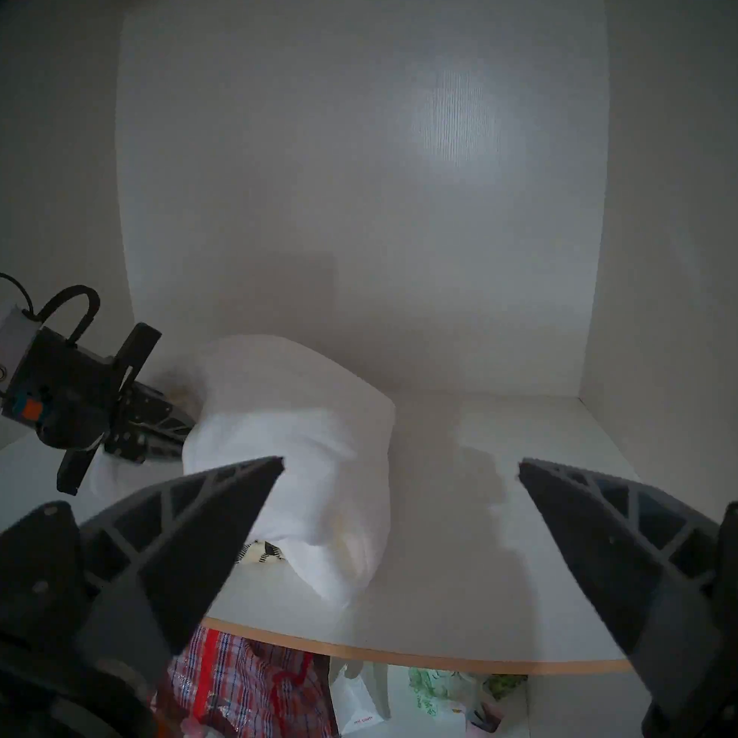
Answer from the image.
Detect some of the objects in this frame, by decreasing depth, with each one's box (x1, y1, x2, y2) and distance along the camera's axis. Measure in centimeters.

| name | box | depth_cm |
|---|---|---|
| green plastic package | [409, 668, 477, 718] | 78.1 |
| red plaid bag | [152, 627, 336, 738] | 68.7 |

